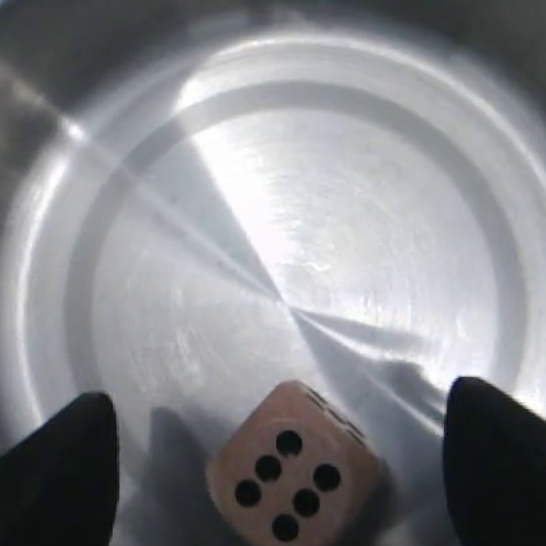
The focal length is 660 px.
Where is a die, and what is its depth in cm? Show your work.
Position in the image: (295, 474)
Endpoints: (239, 429), (348, 525)
Span in pixels = sqrt((348 - 239)^2 + (525 - 429)^2) = 145 px
Actual span ≈ 2.8 cm
Distance from the camera = focal length * actual span / span in pixels = 660 * 2.8 / 145 = 12.7 cm
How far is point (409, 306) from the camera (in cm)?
16.4
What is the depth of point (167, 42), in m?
0.171
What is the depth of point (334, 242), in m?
0.168
